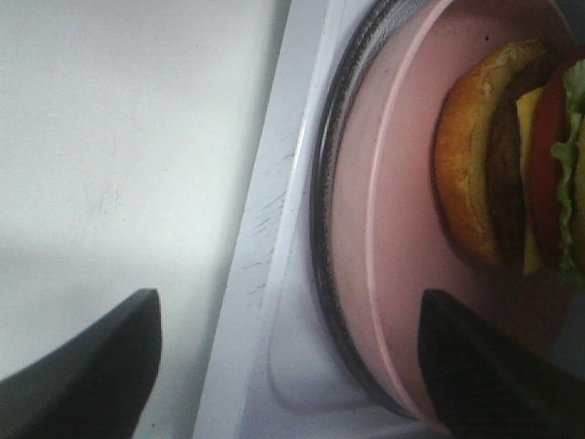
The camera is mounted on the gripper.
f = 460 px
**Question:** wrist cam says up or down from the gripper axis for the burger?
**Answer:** up

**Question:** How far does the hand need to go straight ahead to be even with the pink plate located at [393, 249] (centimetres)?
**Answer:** 8.7 cm

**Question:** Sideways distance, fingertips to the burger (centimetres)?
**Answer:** right by 9.1 cm

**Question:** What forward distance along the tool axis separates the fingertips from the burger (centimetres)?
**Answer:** 8.3 cm

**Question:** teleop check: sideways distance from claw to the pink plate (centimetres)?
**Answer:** right by 4.8 cm

